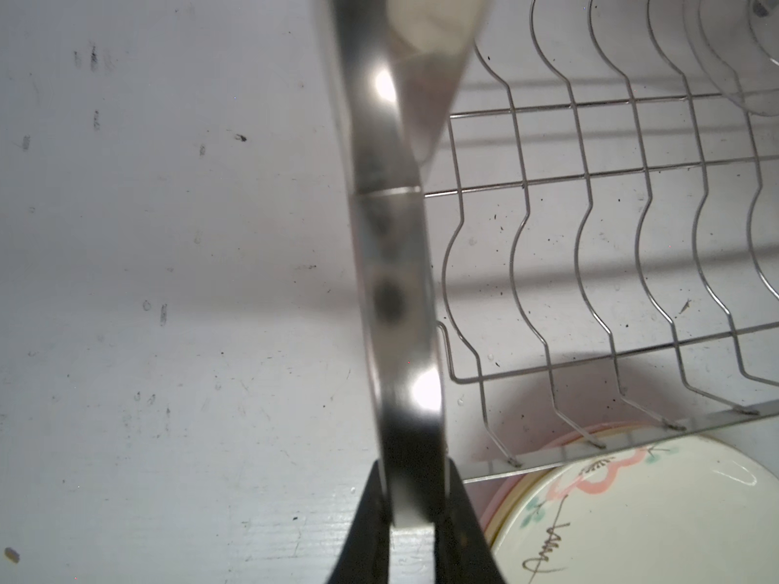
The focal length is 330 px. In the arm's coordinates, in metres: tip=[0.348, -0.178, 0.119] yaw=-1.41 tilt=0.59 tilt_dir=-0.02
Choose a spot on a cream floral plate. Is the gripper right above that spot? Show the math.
Cream floral plate: pixel (655, 516)
Where the gripper would land: (387, 395)
Error right in the image ≈ 0.145 m
Error up in the image ≈ -0.058 m
Image right, in the arm's axes = (cos(yaw), sin(yaw)) = (cos(-1.41), sin(-1.41)) = (0.160, -0.987)
Image up, in the arm's axes = (-sin(yaw), cos(yaw)) = (0.987, 0.160)
Move = error right × image right + error up × image up = 0.145 × (0.160, -0.987) + (-0.058) × (0.987, 0.160) = (-0.034, -0.152) m
Goal = tip + move = (0.348, -0.178) + (-0.034, -0.152) = (0.314, -0.330) m
Distance to move = √((-0.034)² + (-0.152)²) = 0.156 m
Lined up (within 0.02 m)? 0.156 ≥ 0.02, so no
